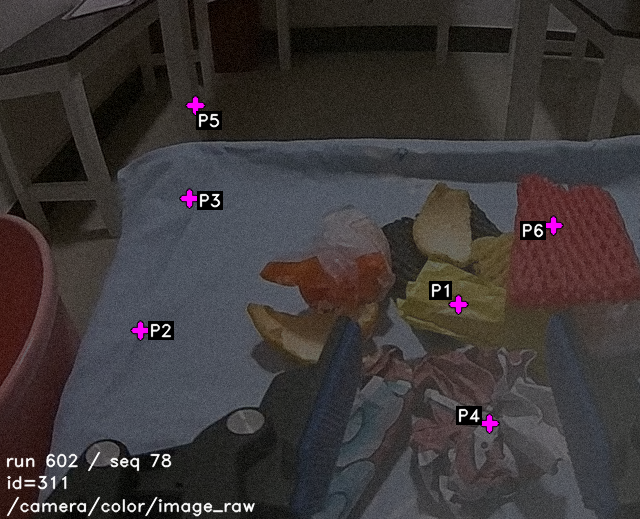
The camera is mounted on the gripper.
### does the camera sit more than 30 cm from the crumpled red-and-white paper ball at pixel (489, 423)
No.

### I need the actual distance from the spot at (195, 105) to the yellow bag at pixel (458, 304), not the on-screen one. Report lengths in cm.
~74 cm.

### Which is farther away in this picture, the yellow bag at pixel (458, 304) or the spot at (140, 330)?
The spot at (140, 330).

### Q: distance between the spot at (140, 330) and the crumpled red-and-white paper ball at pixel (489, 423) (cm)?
~21 cm.

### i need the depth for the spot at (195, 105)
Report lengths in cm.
~85 cm.

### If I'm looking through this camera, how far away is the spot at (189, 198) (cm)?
~37 cm.

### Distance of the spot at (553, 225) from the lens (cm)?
~22 cm.

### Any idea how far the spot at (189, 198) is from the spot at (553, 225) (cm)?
~26 cm.

